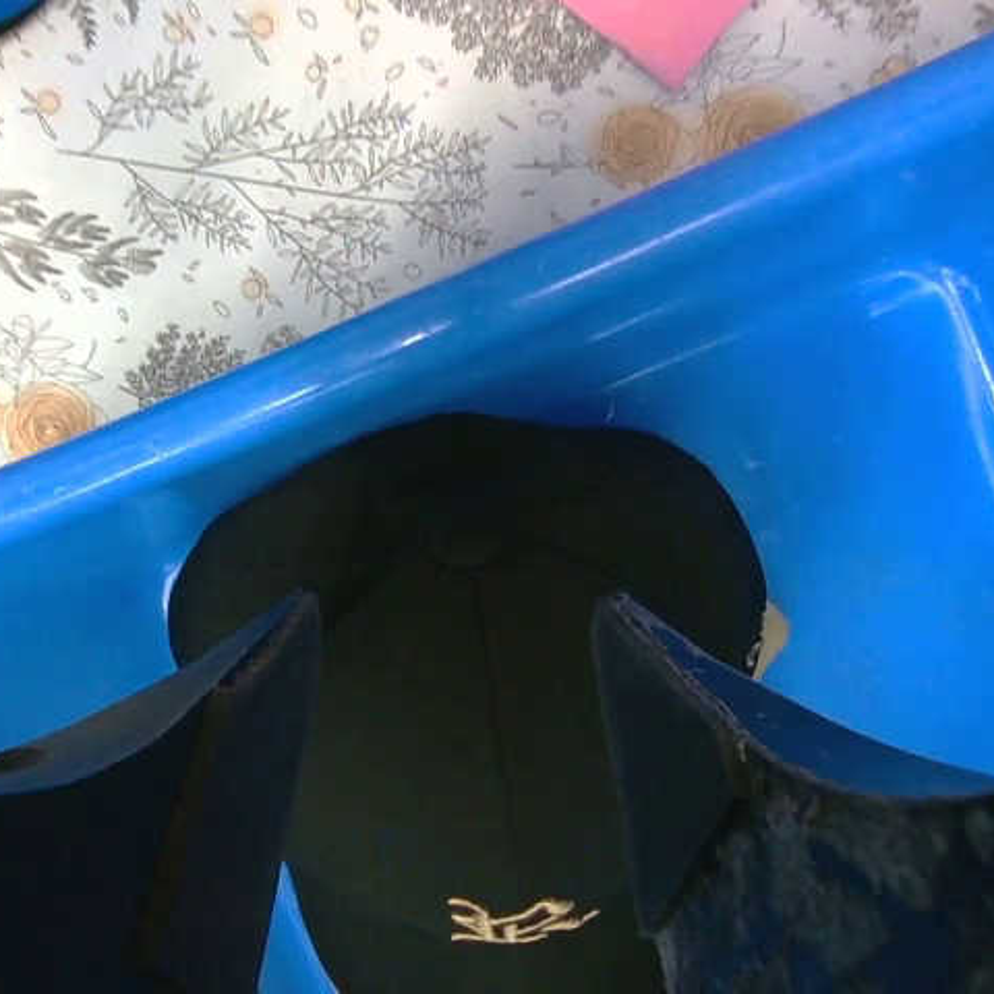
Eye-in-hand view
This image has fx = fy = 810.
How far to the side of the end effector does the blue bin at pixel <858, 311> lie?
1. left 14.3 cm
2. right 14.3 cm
2. right 14.3 cm
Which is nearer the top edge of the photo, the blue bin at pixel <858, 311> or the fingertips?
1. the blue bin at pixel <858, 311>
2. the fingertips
1. the blue bin at pixel <858, 311>
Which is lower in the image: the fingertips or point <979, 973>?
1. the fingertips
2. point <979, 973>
2. point <979, 973>
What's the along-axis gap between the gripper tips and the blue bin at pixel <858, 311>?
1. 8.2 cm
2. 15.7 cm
2. 15.7 cm
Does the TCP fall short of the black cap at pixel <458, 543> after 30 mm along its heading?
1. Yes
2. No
1. Yes
